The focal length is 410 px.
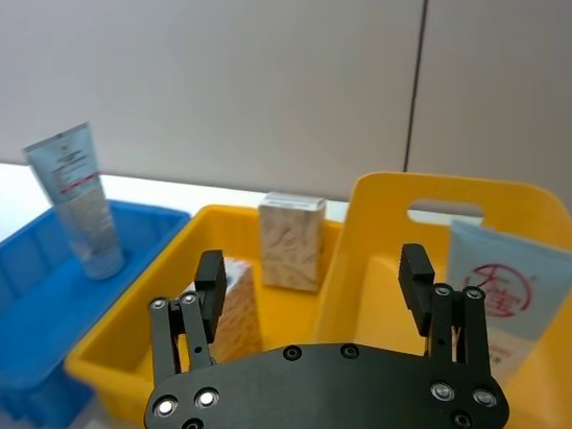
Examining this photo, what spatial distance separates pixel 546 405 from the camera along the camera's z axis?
33.5 cm

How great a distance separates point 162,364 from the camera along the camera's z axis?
5.37 inches

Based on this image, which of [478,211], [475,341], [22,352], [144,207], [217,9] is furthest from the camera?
[478,211]

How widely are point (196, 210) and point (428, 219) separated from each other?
342 mm

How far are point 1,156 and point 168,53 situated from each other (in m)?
0.442

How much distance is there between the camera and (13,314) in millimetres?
446

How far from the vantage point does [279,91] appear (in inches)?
22.53

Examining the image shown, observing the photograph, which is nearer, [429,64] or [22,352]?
[22,352]

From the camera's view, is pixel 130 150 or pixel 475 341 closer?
pixel 475 341

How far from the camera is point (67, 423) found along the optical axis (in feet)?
1.109

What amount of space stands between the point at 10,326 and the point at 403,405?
1.522ft

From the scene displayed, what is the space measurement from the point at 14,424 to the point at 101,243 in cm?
18.9

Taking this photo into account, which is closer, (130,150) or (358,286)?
(358,286)

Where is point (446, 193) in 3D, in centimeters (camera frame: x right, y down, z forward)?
(17.4, -2.3, 44.1)

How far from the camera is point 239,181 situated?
672mm

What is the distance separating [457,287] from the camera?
26.8 cm

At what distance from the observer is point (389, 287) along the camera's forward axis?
0.464 metres

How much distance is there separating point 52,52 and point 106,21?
0.120 meters

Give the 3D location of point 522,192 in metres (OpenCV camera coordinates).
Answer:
(0.248, -0.023, 0.422)

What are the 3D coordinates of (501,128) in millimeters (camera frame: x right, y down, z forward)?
(277, -110, 519)

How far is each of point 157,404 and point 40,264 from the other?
1.476 ft

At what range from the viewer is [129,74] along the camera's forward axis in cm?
62.0

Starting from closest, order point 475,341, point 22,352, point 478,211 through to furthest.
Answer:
point 475,341, point 22,352, point 478,211
